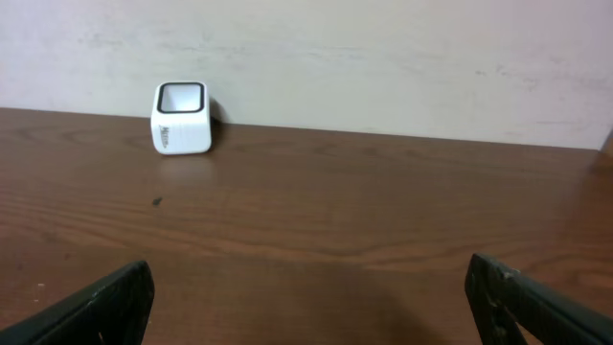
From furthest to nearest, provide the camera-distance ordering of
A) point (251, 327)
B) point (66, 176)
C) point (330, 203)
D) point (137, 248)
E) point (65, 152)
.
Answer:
point (65, 152), point (66, 176), point (330, 203), point (137, 248), point (251, 327)

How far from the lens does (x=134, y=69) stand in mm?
581

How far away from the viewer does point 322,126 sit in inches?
24.08

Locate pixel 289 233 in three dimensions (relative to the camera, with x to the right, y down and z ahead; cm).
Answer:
(-1.6, 7.0, 35.3)

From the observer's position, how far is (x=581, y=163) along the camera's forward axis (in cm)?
54.2

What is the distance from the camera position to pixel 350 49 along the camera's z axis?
1.753 feet

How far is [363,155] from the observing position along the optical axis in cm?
52.4

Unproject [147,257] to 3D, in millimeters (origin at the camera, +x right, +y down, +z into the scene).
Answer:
(-159, 87, 314)

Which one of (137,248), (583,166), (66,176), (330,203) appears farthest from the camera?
(583,166)

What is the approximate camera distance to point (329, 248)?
335 millimetres

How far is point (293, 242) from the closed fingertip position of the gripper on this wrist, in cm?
24.9

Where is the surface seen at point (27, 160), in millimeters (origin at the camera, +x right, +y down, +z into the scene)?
(-417, -16, 464)

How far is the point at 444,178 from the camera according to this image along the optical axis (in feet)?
1.554

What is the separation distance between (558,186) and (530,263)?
0.715 feet

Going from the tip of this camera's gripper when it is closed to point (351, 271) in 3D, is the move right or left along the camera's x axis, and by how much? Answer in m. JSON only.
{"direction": "right", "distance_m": 0.048}

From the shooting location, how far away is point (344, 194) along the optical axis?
1.395ft

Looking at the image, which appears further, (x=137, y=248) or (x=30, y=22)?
(x=30, y=22)

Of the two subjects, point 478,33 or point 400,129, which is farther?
point 400,129

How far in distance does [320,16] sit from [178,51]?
26.1cm

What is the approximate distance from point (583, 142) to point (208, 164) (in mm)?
690

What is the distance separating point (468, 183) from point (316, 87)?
0.302m

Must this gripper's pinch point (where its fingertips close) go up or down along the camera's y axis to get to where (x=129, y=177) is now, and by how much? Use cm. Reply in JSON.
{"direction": "up", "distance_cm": 2.6}

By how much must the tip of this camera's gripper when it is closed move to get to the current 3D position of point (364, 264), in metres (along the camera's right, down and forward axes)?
(0.062, 0.060, 0.223)

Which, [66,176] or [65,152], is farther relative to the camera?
[65,152]

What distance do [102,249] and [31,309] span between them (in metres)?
0.073

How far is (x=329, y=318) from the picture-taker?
26.3 cm

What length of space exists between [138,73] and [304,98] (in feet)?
1.042
